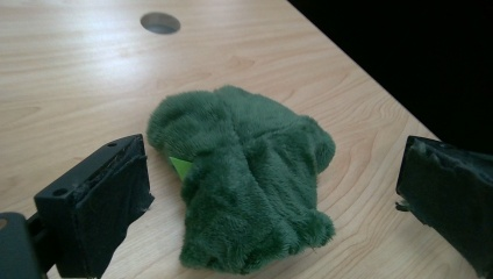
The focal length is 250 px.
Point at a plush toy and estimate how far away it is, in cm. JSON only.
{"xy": [250, 174], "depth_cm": 16.4}
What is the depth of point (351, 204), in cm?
23.9
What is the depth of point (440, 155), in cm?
7.2
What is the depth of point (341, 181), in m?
0.25
